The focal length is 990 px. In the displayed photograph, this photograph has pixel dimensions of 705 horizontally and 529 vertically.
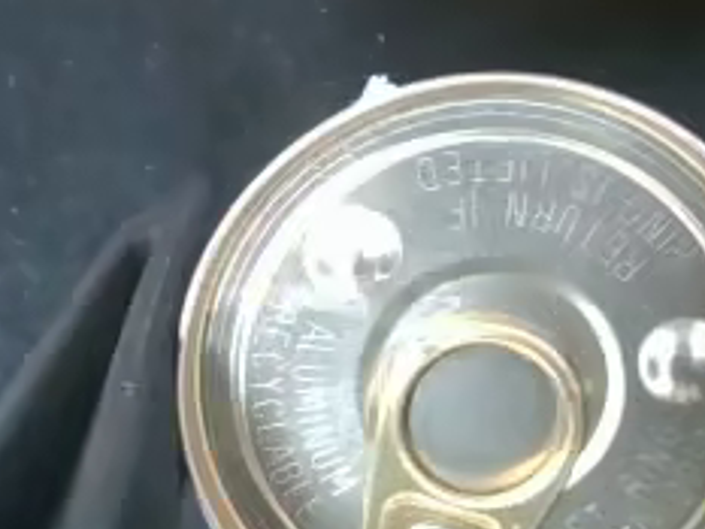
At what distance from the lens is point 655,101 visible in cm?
12.6

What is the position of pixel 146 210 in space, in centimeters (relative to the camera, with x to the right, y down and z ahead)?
(-2.7, -0.7, 13.2)

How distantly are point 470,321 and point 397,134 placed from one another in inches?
0.92

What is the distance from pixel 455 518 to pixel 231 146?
56 millimetres

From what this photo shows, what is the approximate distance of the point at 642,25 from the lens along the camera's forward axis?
0.407 ft

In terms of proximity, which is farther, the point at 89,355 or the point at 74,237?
the point at 74,237

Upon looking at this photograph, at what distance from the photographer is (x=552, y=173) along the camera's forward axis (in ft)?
0.36

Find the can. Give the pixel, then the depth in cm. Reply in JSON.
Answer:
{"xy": [497, 379], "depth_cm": 10.7}

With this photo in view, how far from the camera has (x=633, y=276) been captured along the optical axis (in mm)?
108

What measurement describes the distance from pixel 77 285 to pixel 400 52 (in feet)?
0.18

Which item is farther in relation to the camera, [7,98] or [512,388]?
[7,98]

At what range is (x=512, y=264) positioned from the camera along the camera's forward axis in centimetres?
10.9

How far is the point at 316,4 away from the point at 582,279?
49mm

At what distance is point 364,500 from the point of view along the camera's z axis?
113 mm

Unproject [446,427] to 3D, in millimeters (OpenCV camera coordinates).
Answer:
(11, 18, 109)

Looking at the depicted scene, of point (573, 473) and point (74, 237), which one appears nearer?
point (573, 473)

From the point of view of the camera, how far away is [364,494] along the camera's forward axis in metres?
0.11

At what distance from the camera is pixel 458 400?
0.11m
